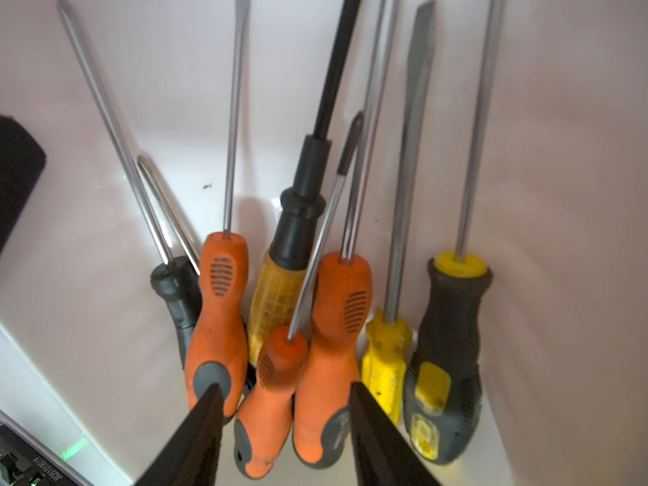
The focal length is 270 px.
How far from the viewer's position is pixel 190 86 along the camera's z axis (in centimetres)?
9.8

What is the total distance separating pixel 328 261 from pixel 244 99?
0.214 feet

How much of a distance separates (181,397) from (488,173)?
17.0 centimetres

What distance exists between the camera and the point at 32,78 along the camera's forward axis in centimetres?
8.3

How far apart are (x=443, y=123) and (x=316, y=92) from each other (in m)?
0.041

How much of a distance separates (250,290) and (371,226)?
66mm

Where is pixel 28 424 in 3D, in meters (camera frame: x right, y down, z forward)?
(-0.335, 0.193, 0.271)

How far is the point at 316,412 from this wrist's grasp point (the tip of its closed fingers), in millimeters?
28

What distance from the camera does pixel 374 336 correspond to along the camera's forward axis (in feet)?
0.394

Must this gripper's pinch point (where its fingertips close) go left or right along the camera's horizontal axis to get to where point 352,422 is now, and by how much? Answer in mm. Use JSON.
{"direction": "right", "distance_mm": 20}

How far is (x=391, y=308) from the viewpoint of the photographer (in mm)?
117

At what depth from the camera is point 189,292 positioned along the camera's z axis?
0.126 m

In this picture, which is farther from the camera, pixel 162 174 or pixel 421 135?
pixel 162 174

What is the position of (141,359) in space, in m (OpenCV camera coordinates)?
(-0.091, 0.054, 0.125)

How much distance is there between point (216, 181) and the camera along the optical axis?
4.35 inches

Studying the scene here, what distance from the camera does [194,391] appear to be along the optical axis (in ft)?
0.383

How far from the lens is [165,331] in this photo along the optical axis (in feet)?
0.446

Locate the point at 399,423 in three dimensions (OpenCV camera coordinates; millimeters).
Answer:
(33, 75, 127)

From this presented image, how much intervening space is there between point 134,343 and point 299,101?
12.7cm

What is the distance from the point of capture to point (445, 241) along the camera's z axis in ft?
0.345

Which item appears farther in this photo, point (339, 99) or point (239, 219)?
point (239, 219)

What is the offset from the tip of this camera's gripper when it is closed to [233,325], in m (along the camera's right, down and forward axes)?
(-0.030, -0.016, 0.025)

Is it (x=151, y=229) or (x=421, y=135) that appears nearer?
(x=421, y=135)

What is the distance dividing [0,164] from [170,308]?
3.09 inches

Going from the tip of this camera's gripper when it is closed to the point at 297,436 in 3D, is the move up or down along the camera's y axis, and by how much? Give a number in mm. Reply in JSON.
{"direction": "down", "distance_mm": 33}
